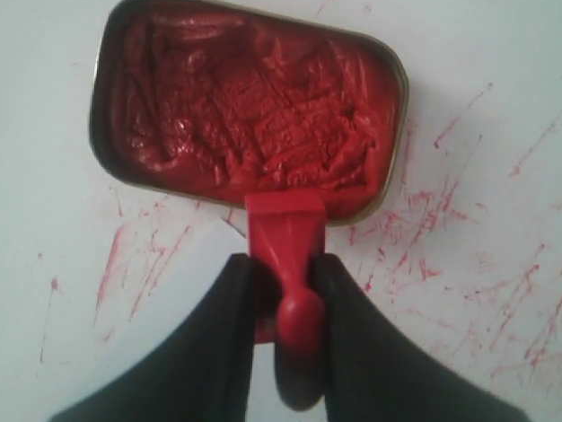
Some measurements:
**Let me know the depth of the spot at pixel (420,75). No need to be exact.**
21 cm.

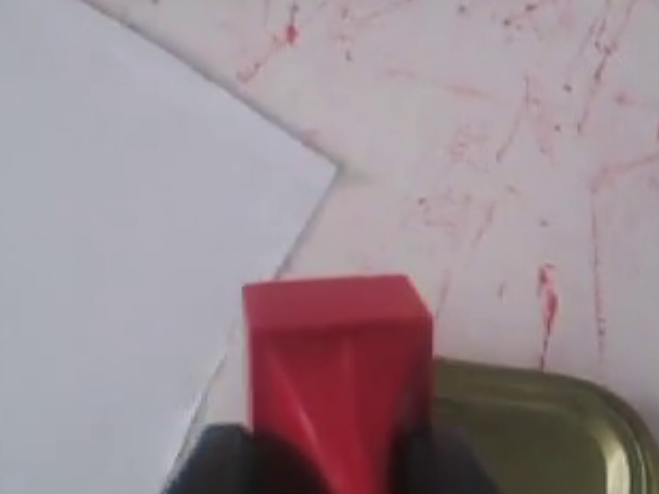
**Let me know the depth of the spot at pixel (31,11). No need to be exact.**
23 cm.

